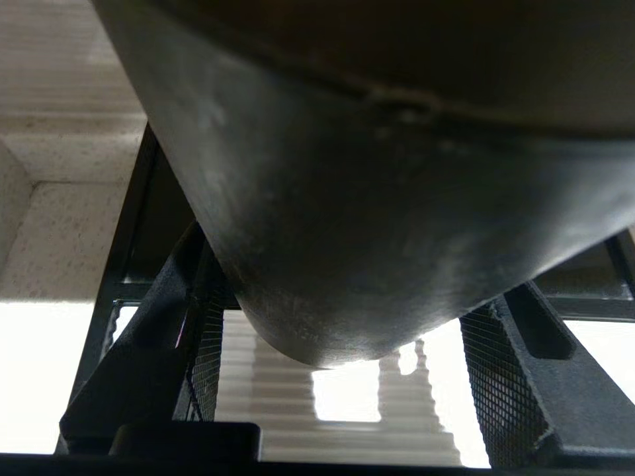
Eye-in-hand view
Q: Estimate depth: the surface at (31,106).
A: 23.2 cm
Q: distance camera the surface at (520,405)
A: 9.1 cm
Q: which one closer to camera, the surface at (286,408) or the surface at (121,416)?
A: the surface at (121,416)
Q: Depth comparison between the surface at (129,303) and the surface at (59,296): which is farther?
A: the surface at (59,296)
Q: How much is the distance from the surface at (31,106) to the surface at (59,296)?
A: 10.7 cm
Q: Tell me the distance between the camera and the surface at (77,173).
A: 25.9 cm
